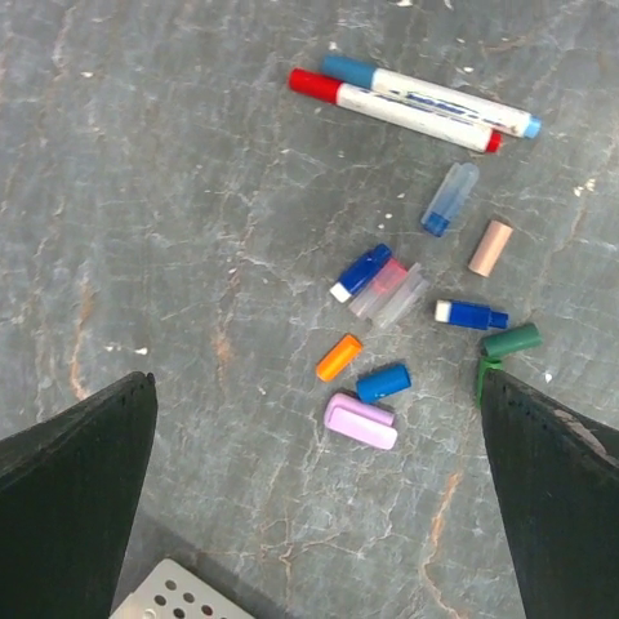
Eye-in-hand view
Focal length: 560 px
**you're the gripper. is the orange cap near <343, 353> less than 0.29 m from your fingertips? Reply YES or NO.**
YES.

**how far left or right do the fingers have to go to be in line with the blue cap near <347, 70>
[m]**
Right by 0.017 m.

**how far ahead along the gripper direction is the red cap near <312, 84>
[m]**
Approx. 0.216 m.

**How far across, left or right, is the lilac cap near <353, 419> from the jaws? [m]**
Right by 0.021 m.

**how much further does the gripper need to advance to be level with the blue cap near <347, 70>
[m]**
Approx. 0.217 m.

**remaining TCP advance to the lilac cap near <353, 419>? [m]**
Approx. 0.081 m.

